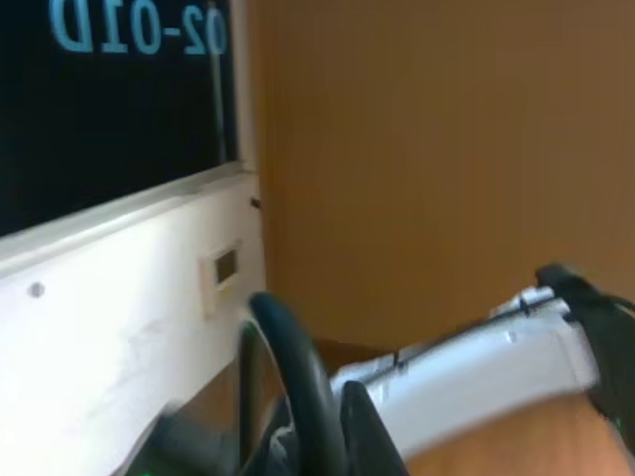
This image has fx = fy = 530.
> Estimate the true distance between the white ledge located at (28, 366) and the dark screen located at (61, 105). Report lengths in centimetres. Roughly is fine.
Looks like 34 cm.
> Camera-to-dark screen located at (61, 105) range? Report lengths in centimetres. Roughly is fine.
Depth: 73 cm.
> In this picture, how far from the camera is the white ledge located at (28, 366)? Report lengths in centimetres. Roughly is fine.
Looks like 67 cm.
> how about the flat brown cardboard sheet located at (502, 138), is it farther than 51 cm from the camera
Yes.
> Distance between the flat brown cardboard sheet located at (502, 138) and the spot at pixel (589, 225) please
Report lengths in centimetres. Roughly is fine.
About 21 cm apart.
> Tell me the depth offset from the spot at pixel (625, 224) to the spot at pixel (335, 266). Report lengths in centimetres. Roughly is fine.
25 cm behind.
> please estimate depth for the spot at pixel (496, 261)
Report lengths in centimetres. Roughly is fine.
The depth is 99 cm.
